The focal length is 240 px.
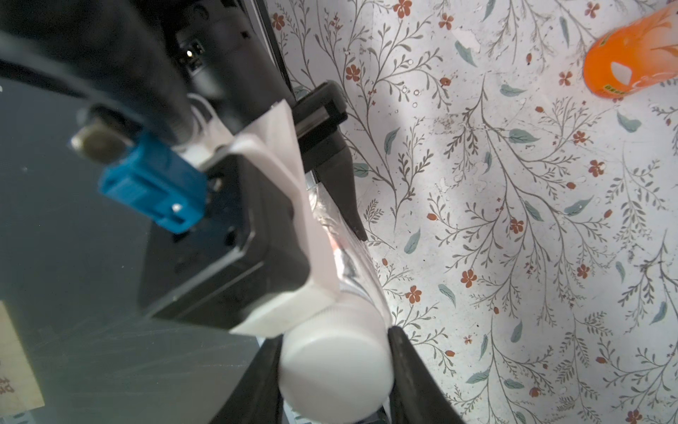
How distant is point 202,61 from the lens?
0.105m

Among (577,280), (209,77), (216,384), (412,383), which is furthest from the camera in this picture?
(216,384)

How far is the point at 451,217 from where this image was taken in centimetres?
26.2

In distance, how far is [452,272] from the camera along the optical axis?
0.268m

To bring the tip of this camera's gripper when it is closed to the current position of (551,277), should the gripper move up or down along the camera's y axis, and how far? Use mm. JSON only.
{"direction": "down", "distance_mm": 21}

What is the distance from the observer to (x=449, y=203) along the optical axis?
26.0 centimetres

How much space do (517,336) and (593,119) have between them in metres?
0.231

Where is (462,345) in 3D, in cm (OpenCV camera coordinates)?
(14.8, 15.0, 27.7)

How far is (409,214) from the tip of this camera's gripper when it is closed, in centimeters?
19.2

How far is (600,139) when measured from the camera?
0.245 metres

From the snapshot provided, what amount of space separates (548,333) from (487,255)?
0.111 metres

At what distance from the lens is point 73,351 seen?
305 millimetres

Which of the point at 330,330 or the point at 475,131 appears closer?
the point at 330,330

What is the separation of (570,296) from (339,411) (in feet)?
1.052

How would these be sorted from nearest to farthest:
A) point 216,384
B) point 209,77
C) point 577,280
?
point 209,77 < point 577,280 < point 216,384

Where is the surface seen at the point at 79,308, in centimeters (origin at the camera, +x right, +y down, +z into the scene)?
(-32.3, 11.9, 29.8)

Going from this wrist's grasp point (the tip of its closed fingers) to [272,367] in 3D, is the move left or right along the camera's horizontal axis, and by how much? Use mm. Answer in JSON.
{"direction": "left", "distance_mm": 21}

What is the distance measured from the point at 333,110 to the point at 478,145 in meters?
0.203

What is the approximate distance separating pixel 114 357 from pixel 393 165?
414 millimetres

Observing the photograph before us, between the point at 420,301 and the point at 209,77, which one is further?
the point at 420,301

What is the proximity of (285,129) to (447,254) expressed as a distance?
235 mm

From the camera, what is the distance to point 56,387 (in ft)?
1.026

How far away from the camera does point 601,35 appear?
0.234 metres

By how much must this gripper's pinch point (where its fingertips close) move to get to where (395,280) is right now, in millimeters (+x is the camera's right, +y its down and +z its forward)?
(67, 27, 177)

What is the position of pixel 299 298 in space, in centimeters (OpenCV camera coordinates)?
(-1.0, 2.4, 6.6)

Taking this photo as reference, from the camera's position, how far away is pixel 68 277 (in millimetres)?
294

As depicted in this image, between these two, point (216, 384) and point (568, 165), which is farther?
point (216, 384)
